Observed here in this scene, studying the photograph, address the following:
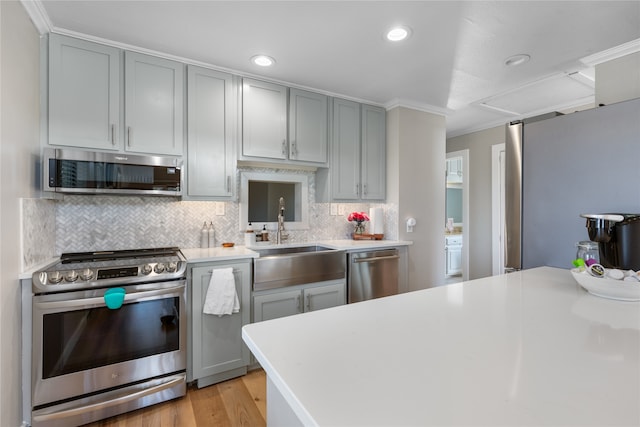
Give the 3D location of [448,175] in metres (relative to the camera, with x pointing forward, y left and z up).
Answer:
(5.30, -2.25, 0.67)

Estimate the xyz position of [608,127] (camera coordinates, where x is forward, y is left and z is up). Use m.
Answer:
(1.50, -1.44, 0.43)

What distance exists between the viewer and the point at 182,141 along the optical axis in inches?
91.4

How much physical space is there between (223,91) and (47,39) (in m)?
1.09

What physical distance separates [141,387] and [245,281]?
2.91 ft

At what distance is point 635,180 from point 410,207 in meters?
1.97

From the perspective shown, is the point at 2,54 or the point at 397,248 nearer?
the point at 2,54

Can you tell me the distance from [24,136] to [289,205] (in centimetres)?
202

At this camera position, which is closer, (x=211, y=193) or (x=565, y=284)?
(x=565, y=284)

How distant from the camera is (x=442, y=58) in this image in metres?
2.33

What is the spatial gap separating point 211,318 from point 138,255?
2.31 ft

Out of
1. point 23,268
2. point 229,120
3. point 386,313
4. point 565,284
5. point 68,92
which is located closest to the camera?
point 386,313

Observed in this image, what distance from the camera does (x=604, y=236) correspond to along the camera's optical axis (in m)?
1.34

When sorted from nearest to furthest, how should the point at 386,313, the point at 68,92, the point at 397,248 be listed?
1. the point at 386,313
2. the point at 68,92
3. the point at 397,248

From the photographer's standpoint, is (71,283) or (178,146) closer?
(71,283)

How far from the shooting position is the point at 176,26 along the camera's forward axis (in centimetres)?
192

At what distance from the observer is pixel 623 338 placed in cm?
79

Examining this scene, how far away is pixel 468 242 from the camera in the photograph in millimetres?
4484

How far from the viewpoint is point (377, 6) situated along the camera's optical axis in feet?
5.70

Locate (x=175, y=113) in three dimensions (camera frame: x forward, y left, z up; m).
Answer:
(2.29, 1.10, 0.76)

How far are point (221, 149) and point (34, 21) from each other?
127 cm

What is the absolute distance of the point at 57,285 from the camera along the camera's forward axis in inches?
64.7

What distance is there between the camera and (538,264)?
1.76 m
